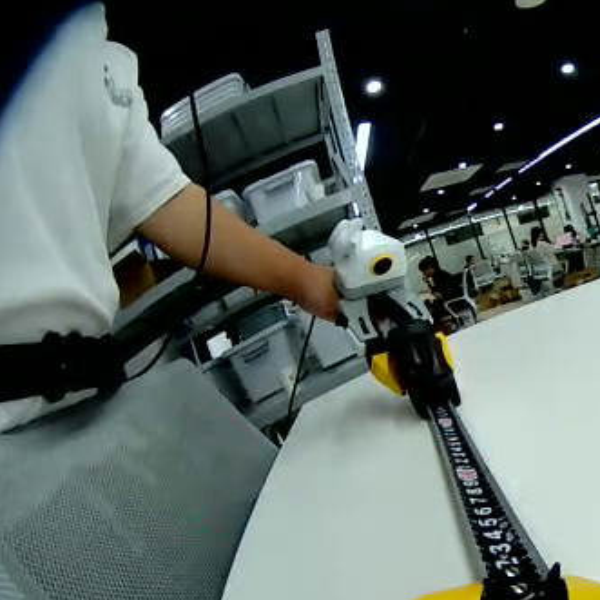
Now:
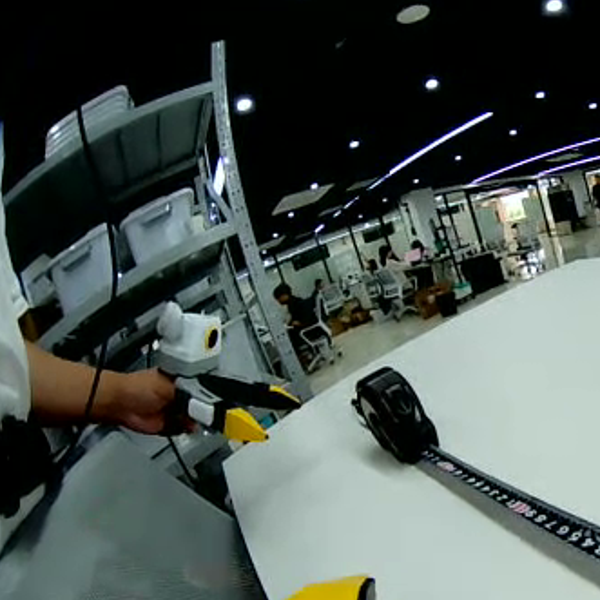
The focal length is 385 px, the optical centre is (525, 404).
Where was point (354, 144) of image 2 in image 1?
[498, 126]
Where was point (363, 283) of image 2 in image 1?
[514, 263]
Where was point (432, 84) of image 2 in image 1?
[568, 68]
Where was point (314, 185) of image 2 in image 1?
[462, 164]
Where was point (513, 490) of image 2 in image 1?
[478, 457]
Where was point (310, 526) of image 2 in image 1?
[317, 464]
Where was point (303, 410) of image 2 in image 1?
hidden
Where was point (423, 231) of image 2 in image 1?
[576, 216]
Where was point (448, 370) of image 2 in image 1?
[523, 336]
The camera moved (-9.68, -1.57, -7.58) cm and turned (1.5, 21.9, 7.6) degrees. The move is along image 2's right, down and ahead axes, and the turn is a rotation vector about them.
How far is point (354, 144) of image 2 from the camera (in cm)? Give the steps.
In image 1: (498, 126)
Lens distortion: too large to triangulate
Estimated depth ≈ 352.1 cm
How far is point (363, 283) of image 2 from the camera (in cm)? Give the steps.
In image 1: (514, 263)
Lens distortion: too large to triangulate
Estimated depth ≈ 496.9 cm
